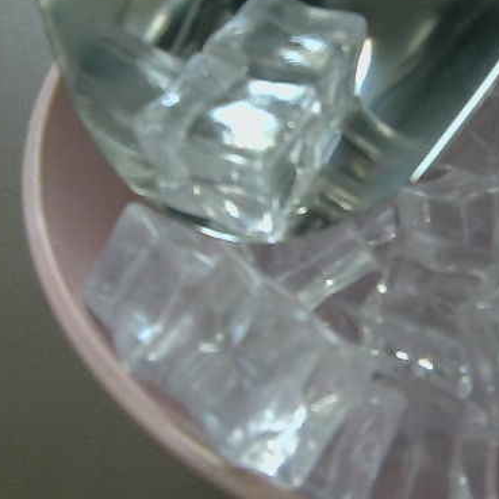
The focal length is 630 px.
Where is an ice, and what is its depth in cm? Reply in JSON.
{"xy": [271, 384], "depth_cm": 12.1}
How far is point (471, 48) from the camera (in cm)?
17.1
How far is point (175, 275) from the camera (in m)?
0.134
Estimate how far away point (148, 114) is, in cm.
14.7
